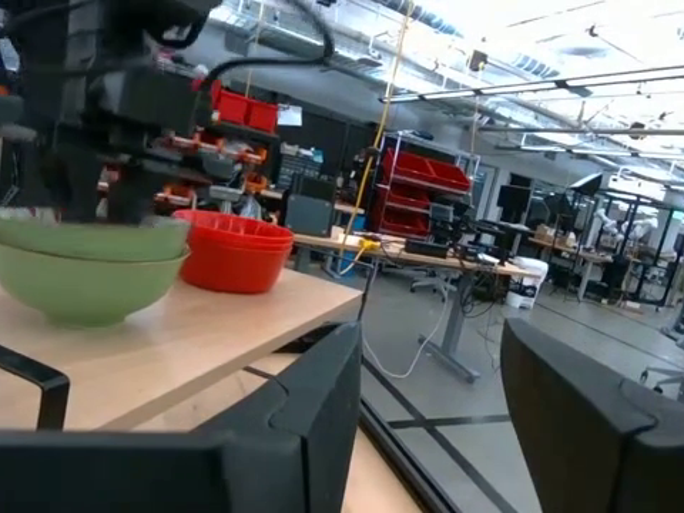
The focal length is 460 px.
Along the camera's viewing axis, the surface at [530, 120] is 5.2 m out.
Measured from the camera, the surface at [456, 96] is 5.1 m away.
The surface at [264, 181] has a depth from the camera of 2.2 m.
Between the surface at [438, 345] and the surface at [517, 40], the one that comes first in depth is the surface at [438, 345].
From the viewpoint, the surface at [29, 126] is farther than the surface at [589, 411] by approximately 0.2 m.
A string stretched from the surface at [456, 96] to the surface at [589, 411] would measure 5.5 m.
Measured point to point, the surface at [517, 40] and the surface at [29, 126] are 5.1 m apart.
